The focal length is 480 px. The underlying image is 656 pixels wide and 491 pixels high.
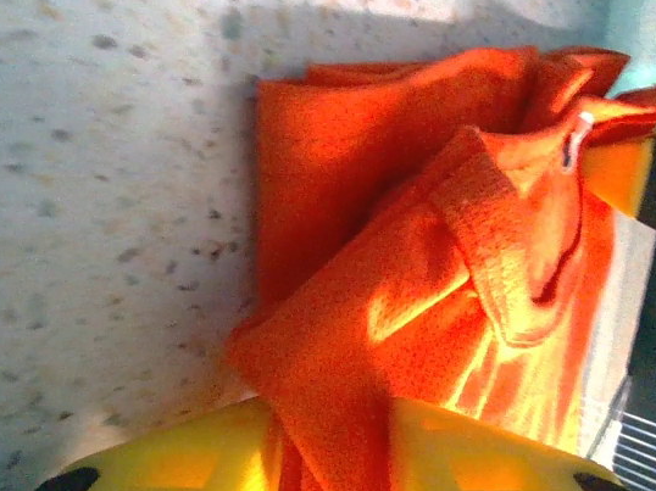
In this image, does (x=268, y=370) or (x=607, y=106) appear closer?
(x=268, y=370)

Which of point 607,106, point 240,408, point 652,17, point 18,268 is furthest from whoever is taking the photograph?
point 652,17

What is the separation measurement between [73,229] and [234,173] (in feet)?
0.095

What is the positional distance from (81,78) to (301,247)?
0.159 ft

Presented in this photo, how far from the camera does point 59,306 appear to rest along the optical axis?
0.067 m

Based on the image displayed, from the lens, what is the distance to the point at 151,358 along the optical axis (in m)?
0.080

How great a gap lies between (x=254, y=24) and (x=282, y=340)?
55mm

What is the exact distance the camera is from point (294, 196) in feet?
0.299

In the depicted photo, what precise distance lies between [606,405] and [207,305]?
23.64 inches

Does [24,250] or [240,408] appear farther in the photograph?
[240,408]

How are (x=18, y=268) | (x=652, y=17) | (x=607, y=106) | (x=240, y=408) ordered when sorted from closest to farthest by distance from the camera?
(x=18, y=268) < (x=240, y=408) < (x=607, y=106) < (x=652, y=17)

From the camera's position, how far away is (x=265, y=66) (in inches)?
3.37

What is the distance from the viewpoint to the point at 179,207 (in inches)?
3.08

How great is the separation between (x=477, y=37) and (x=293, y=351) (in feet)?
0.370

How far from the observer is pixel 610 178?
0.210 metres

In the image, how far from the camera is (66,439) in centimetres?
7.1

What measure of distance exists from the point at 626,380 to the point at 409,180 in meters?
0.750

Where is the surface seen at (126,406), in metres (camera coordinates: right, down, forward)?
(-0.033, 0.027, 0.078)

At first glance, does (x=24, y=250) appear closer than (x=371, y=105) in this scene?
Yes

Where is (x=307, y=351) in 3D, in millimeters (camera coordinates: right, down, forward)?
(-3, 18, 82)

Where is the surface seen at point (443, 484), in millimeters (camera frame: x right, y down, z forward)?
(15, 31, 60)

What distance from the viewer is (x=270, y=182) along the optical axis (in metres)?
0.089

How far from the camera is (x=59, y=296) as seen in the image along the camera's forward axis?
0.066m
